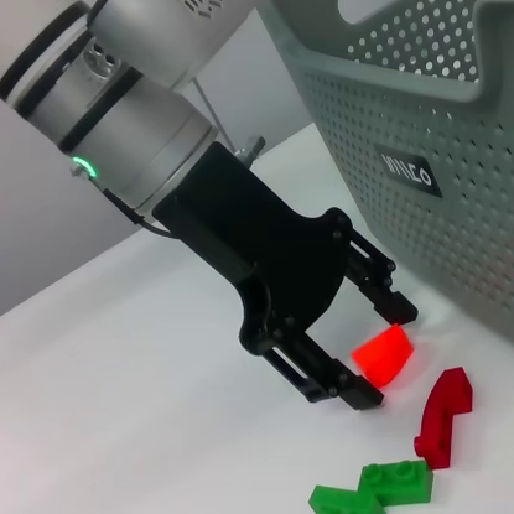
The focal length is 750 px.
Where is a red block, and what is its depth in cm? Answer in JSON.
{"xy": [441, 416], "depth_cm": 35.2}
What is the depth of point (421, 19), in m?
0.534
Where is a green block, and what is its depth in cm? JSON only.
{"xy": [375, 488], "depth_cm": 33.7}
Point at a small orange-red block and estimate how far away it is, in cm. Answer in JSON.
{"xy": [383, 356], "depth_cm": 40.3}
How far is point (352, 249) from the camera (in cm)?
41.8
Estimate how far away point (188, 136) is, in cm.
33.1
